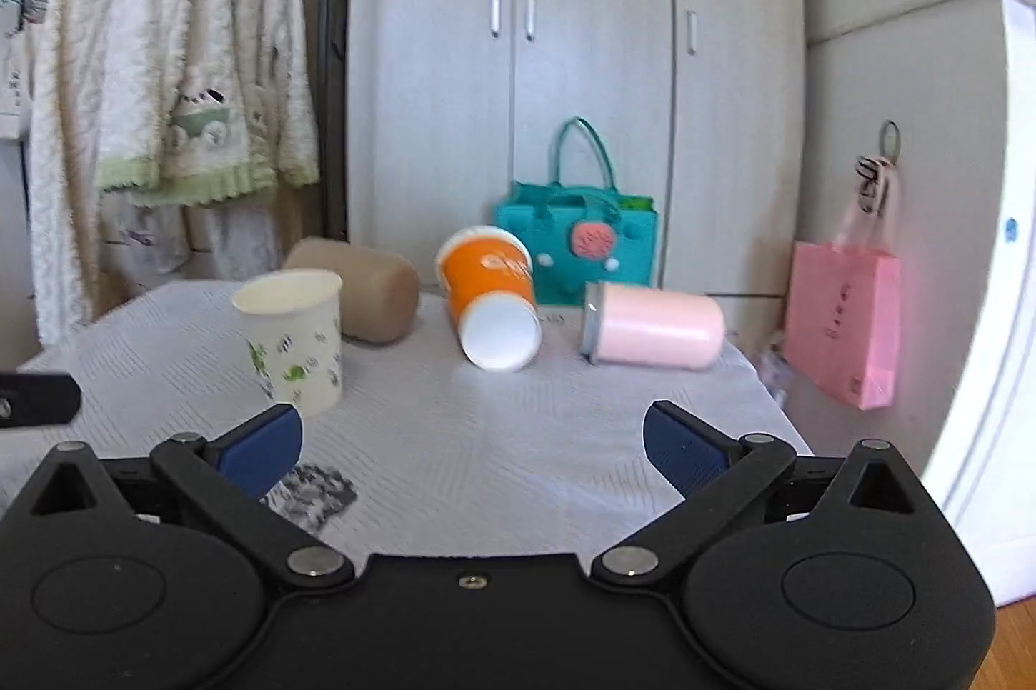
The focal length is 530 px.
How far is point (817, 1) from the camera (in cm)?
92.5
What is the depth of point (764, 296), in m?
1.169
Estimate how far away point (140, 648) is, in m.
0.036
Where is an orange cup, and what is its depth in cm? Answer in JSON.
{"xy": [482, 264], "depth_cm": 43.3}
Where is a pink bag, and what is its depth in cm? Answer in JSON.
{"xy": [843, 309], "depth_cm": 79.3}
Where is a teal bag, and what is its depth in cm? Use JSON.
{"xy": [581, 236], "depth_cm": 91.4}
